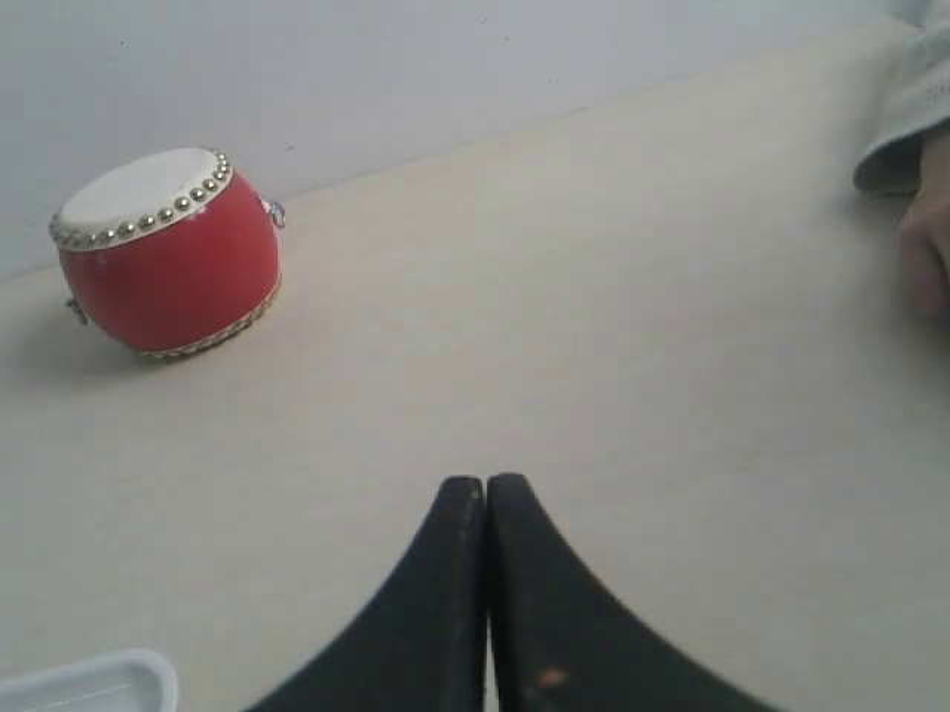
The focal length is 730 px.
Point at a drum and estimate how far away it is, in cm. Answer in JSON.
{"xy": [168, 252], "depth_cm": 45.0}
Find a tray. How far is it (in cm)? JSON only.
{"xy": [89, 684], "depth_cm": 30.8}
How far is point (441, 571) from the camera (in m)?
0.087
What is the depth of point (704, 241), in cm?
45.7
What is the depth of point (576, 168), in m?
0.578
